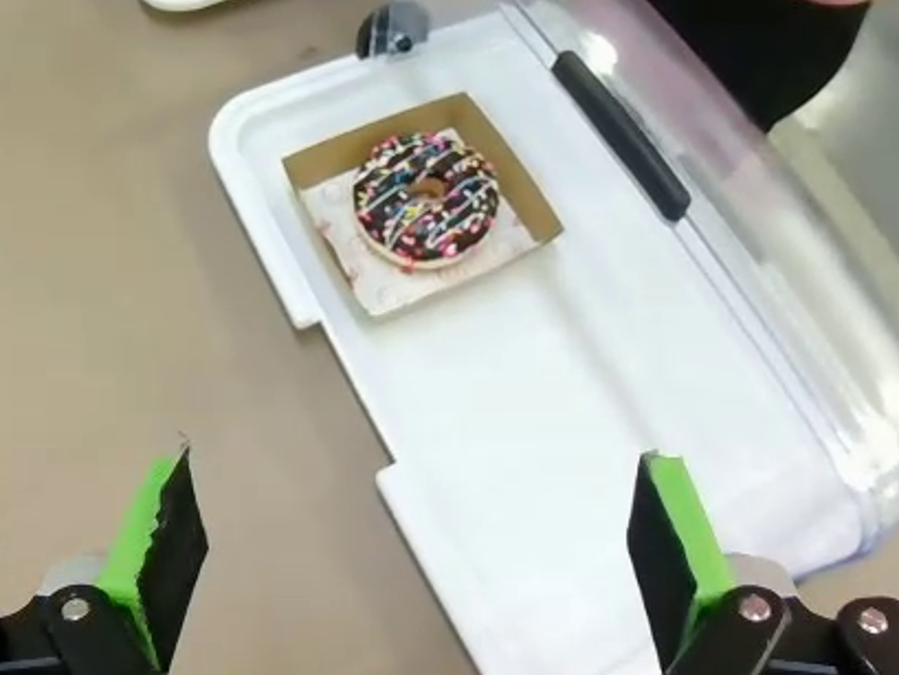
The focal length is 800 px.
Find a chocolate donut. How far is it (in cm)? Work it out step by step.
Pixel: (425, 192)
Endpoints: (352, 201), (497, 201)
Span in pixels = 497 - 352 = 145 px
Actual span ≈ 9.2 cm
Depth = focal length × actual span / span in pixels = 800 × 9.2 / 145 = 50.8 cm
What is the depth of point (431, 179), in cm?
50.6
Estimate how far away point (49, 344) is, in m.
0.478
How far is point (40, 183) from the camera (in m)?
0.534
